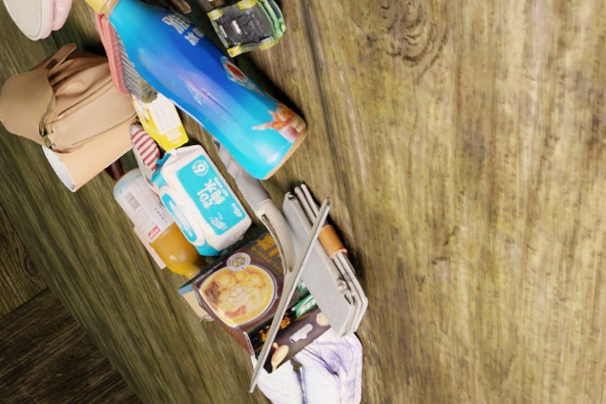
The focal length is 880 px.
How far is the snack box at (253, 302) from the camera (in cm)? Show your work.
Edges: (222, 256), (295, 355)
Real size: about 13.1 cm
Apparent size = sqrt((295 - 222)^2 + (355 - 256)^2) = 123 px
Depth = focal length * real size / apparent size = 880 * 13.1 / 123 = 93.7 cm
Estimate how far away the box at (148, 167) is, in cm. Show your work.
Edges: (133, 123), (167, 212)
Real size: about 12.4 cm
Apparent size = sqrt((167 - 133)^2 + (212 - 123)^2) = 95 px
Depth = focal length * real size / apparent size = 880 * 12.4 / 95 = 114.9 cm
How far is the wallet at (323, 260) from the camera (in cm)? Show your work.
Edges: (284, 198), (358, 327)
Real size: about 14.3 cm
Apparent size = sqrt((358 - 284)^2 + (327 - 198)^2) = 149 px
Depth = focal length * real size / apparent size = 880 * 14.3 / 149 = 84.5 cm
